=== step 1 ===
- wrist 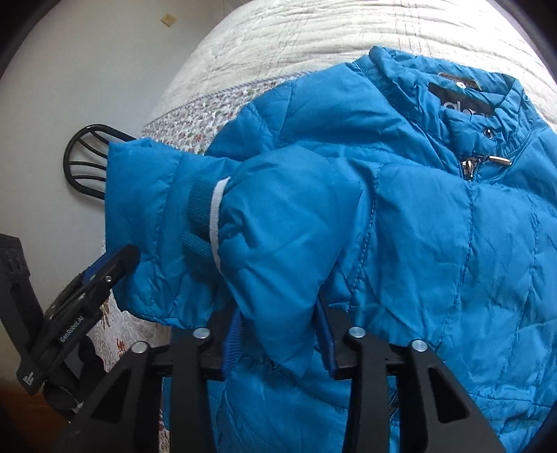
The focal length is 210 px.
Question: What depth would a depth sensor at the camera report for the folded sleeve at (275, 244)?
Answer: 0.092 m

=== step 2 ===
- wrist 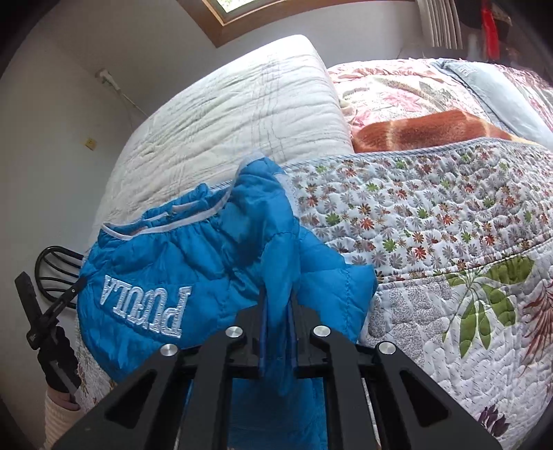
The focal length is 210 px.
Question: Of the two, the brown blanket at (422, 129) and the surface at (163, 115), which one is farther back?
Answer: the surface at (163, 115)

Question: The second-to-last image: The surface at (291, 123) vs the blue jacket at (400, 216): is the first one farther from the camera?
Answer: yes

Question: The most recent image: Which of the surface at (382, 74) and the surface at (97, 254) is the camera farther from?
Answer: the surface at (382, 74)

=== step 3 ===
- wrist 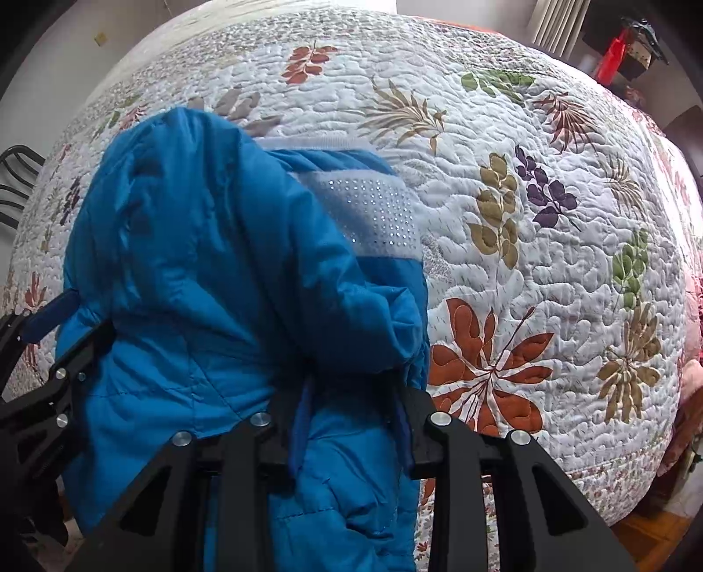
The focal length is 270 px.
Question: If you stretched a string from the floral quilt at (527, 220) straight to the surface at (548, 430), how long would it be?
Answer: 0.182 m

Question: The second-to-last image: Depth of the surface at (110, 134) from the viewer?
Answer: 1.164 m

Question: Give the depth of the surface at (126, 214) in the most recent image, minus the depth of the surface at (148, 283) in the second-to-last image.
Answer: -0.148 m

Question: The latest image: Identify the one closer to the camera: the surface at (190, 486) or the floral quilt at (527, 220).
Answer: the surface at (190, 486)

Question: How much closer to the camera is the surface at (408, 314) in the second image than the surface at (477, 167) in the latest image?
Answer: 0.024 m

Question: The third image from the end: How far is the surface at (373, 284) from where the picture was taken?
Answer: 0.112 m

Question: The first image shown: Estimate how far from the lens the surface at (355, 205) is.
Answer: 0.116 m

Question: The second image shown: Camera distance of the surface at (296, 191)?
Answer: 0.236 m

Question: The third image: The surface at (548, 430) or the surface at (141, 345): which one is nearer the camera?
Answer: the surface at (141, 345)

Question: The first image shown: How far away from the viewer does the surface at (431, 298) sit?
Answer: 0.094 m

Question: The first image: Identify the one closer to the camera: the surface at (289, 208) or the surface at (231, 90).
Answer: the surface at (289, 208)

